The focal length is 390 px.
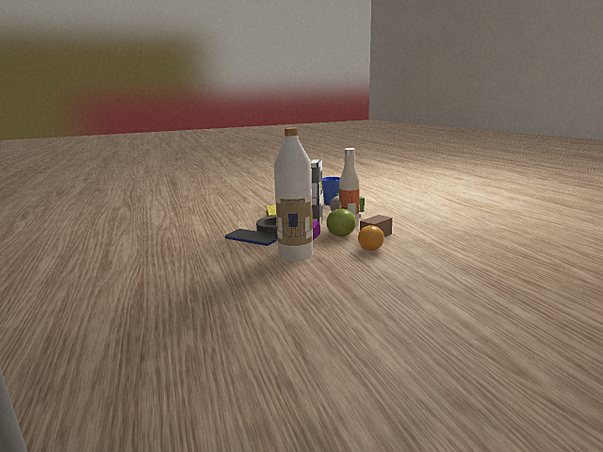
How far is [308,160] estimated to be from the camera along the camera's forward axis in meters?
0.91

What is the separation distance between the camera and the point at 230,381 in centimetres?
55.4

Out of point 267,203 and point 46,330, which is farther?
point 267,203

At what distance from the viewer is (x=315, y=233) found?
109.3 cm

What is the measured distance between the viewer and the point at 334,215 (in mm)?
1081

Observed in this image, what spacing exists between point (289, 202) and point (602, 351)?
62.5cm

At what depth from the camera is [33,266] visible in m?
0.97

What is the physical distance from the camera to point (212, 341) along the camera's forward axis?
2.127ft

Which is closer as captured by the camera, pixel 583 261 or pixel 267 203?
pixel 583 261

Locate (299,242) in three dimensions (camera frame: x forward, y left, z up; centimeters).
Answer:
(93.9, 0.6, -3.9)

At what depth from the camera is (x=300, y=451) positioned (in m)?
0.44

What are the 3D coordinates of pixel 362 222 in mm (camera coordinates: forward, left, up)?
(1076, -166, 9)

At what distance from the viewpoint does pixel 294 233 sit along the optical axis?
0.93m

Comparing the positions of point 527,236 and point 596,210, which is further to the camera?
point 596,210

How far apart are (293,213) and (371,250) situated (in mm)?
228

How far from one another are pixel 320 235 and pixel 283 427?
0.69 m

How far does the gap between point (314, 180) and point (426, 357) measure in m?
0.65
